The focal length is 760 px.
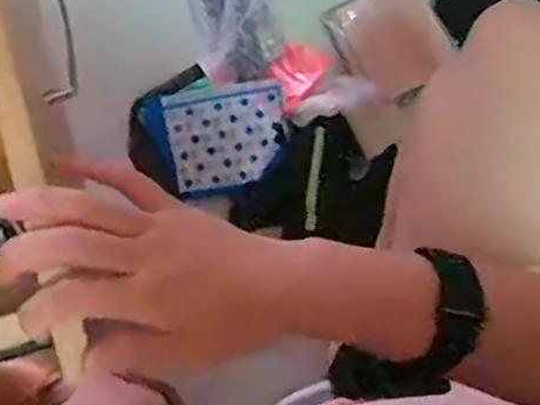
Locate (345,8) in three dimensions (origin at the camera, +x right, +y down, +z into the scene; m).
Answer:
(0.093, -0.240, 0.931)

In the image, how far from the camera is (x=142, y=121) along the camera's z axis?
915mm

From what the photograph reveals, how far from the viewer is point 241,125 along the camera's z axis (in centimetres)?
89.5

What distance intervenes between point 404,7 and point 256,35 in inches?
7.09

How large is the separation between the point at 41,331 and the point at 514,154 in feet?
1.292

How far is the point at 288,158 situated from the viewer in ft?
2.925

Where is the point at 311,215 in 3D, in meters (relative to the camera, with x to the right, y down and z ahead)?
(0.049, 0.015, 0.907)

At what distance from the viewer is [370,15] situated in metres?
0.884

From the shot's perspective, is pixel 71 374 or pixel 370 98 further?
pixel 370 98

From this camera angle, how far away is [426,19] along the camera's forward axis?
92.0 centimetres

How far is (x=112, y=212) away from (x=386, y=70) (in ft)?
1.932

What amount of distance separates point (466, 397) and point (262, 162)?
1.602 ft

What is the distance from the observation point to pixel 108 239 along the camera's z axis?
0.370 m

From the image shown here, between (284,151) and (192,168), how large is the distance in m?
0.116

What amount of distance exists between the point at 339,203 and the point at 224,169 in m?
0.143

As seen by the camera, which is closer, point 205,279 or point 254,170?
point 205,279

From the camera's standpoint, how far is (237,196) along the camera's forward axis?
906 mm

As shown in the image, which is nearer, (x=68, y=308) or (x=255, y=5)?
(x=68, y=308)

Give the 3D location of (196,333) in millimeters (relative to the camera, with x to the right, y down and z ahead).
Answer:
(-37, 65, 382)

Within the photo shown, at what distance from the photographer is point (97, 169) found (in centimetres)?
41.6

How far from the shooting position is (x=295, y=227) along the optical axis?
0.908 m
